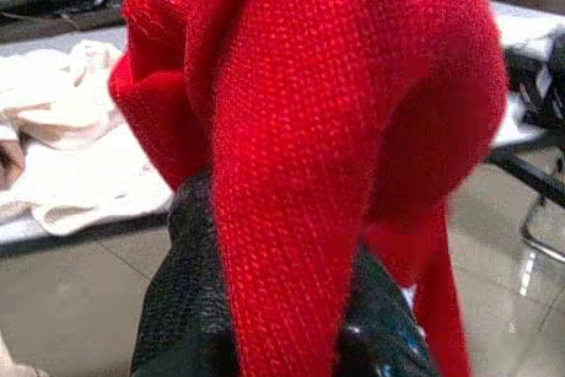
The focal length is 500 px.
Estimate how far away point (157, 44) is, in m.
0.089
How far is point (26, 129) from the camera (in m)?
0.476
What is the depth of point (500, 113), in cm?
6.9
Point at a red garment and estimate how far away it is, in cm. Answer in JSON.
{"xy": [315, 57], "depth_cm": 5.4}
